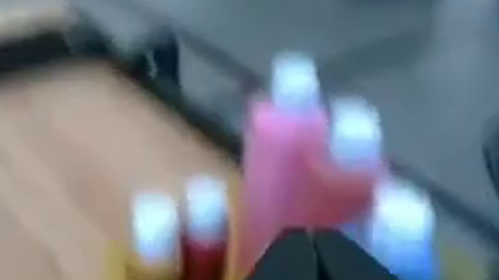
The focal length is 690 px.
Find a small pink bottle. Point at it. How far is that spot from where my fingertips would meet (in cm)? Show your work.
Where the fingertips would meet: pixel (318, 259), depth: about 10.9 cm
Small pink bottle: pixel (350, 165), depth: about 38.1 cm
Ahead = object depth - fingertip depth = 38.1 - 10.9 = 27.2 cm
Right of the fingertips: about 4.4 cm
Down from the fingertips: about -0.6 cm
Distance = sqrt(ahead^2 + right^2 + down^2) = sqrt(27.2^2 + 4.4^2 + (-0.6)^2) = 27.6 cm
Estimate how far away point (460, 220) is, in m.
1.999
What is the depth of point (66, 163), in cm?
59.3
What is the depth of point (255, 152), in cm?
43.4
